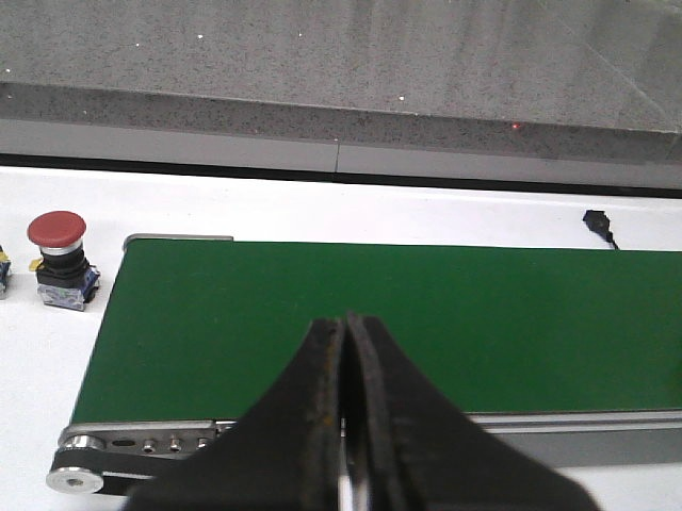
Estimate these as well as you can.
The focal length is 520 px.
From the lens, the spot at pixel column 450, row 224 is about 56.9 cm away.
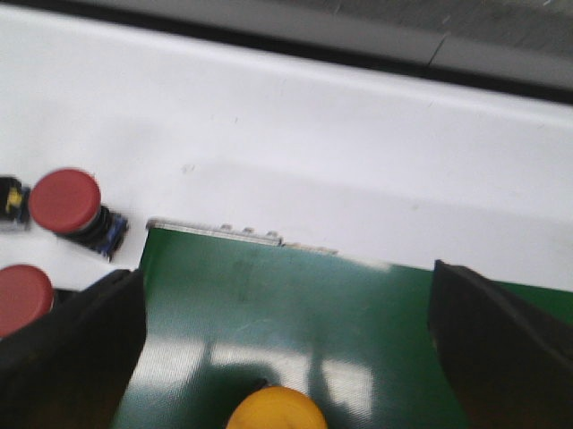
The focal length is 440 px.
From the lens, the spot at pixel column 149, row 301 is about 23.8 cm away.
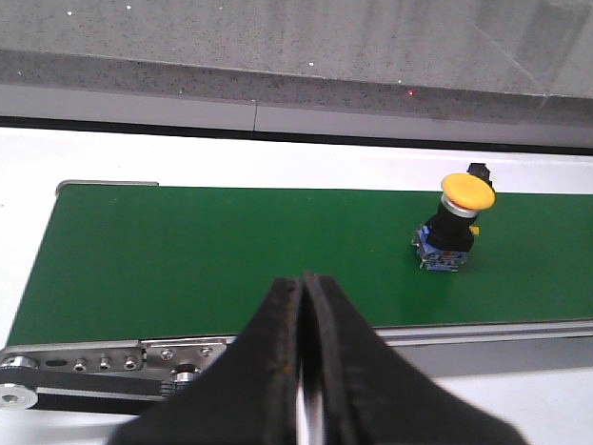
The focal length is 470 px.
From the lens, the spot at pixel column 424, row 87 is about 57.0 cm away.
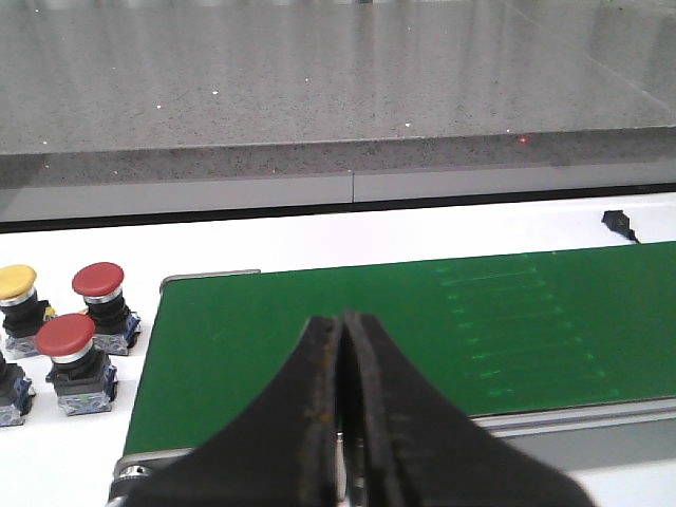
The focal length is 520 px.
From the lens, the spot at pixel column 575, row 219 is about 60.2 cm away.
